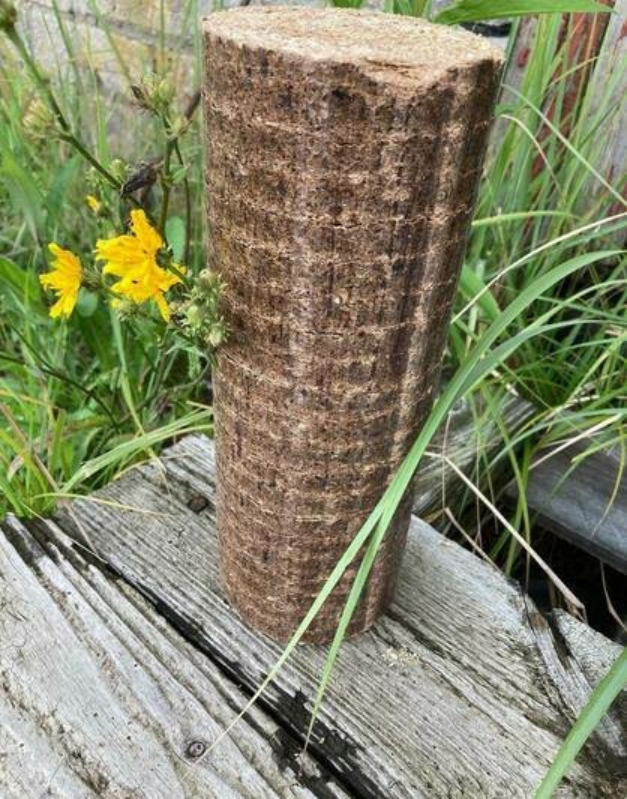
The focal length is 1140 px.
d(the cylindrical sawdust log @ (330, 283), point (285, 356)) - 0.04 metres
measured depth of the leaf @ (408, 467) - 0.43 metres
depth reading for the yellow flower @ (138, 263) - 0.42 metres
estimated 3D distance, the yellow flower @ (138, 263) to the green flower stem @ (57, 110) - 0.09 metres
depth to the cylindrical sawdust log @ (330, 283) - 0.41 metres
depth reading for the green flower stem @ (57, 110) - 0.46 metres
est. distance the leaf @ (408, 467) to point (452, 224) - 0.09 metres
